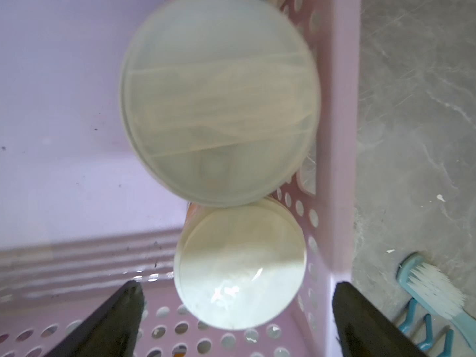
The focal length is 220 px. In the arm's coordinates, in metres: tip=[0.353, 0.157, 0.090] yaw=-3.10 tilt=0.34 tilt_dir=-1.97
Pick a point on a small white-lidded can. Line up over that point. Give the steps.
Small white-lidded can: pixel (240, 268)
Going straight down, the gripper lands at: (232, 274)
Offset right in the picture ≈ 0.004 m
Offset up in the picture ≈ 0.003 m
Picture right, in the arm's axes = (cos(yaw), sin(yaw)) = (cos(-3.10), sin(-3.10)) = (-0.999, -0.042)
Picture up, in the arm's axes = (-sin(yaw), cos(yaw)) = (0.042, -0.999)
Move = offset right × picture right + offset up × picture up = 0.004 × (-0.999, -0.042) + 0.003 × (0.042, -0.999) = (-0.004, -0.003) m
Goal = tip + move = (0.353, 0.157) + (-0.004, -0.003) = (0.349, 0.154) m
Length of the move = √((-0.004)² + (-0.003)²) = 0.005 m
Lined up before moving (within 0.02 m)? 0.005 < 0.02, so yes
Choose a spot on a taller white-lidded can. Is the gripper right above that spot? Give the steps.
Taller white-lidded can: pixel (219, 104)
Going straight down, the gripper lands at: (232, 274)
Offset right in the picture ≈ -0.007 m
Offset up in the picture ≈ 0.072 m
Picture right, in the arm's axes = (cos(yaw), sin(yaw)) = (cos(-3.10), sin(-3.10)) = (-0.999, -0.042)
Picture up, in the arm's axes = (-sin(yaw), cos(yaw)) = (0.042, -0.999)
Move = offset right × picture right + offset up × picture up = -0.007 × (-0.999, -0.042) + 0.072 × (0.042, -0.999) = (0.010, -0.072) m
Goal = tip + move = (0.353, 0.157) + (0.010, -0.072) = (0.363, 0.085) m
Length of the move = √(0.010² + (-0.072)²) = 0.073 m
Lined up (within 0.02 m)? 0.073 ≥ 0.02, so no
